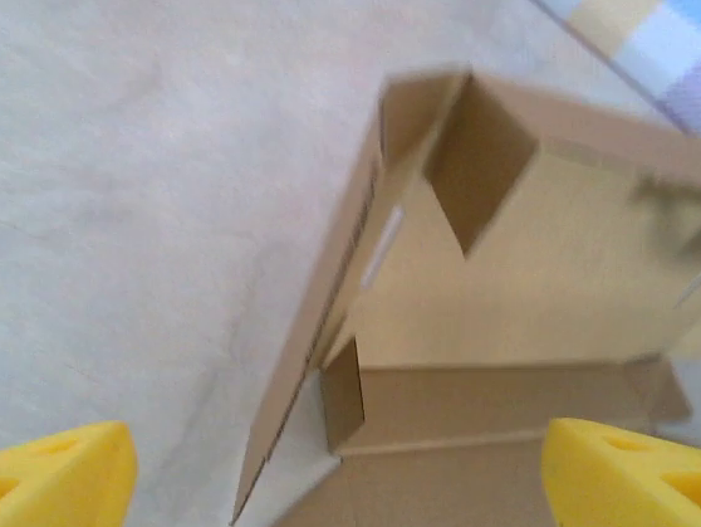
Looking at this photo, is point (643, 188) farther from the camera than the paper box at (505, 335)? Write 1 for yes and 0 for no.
0
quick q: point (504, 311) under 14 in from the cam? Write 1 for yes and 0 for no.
1
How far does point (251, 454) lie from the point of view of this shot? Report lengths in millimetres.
Depth: 181 mm.
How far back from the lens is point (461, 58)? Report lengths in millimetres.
It's about 479 mm away.
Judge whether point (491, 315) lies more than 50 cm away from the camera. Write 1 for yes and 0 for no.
0
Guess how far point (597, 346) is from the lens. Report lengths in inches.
Point (597, 346) sits about 10.9 in away.
